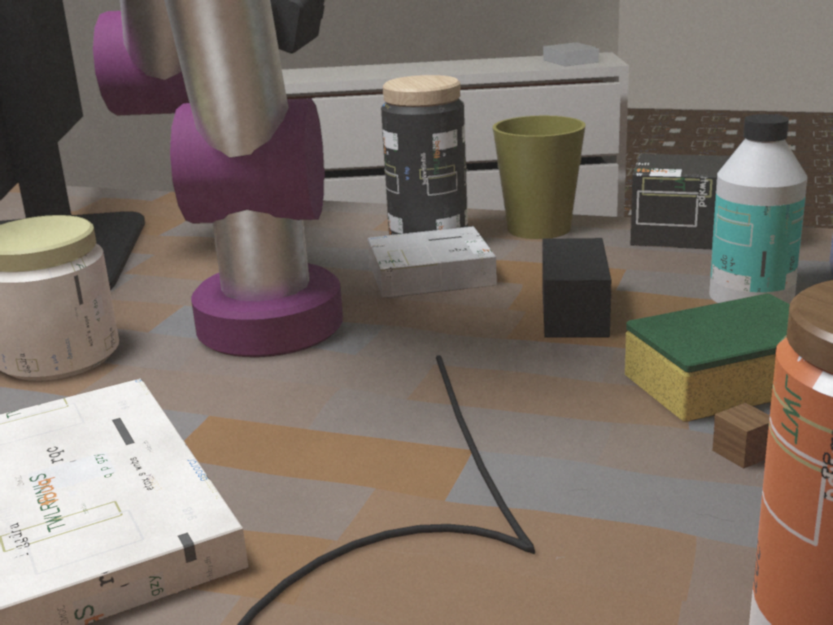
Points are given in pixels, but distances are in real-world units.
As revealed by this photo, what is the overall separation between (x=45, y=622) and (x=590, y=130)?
5.152 ft

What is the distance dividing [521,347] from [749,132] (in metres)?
0.223

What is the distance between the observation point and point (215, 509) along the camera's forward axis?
0.499 m

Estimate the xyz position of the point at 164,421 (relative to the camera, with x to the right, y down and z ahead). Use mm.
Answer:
(-145, 63, 585)

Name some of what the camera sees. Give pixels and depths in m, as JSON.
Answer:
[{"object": "cube", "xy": [741, 434], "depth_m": 0.548}]

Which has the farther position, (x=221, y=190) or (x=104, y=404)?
(x=221, y=190)

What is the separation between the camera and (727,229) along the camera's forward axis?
73.6cm

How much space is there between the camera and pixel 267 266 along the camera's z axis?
710mm

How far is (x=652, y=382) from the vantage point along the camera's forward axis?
2.055 feet

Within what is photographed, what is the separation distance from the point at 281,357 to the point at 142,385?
0.371 ft

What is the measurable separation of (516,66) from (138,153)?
2.171 meters

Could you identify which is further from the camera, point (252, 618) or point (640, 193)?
point (640, 193)

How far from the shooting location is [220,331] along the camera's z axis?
2.331ft

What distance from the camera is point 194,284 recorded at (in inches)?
33.64

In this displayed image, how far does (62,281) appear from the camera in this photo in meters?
0.672

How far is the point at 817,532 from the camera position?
369mm

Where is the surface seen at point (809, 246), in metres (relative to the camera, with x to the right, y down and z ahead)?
(0.336, -0.057, 0.866)
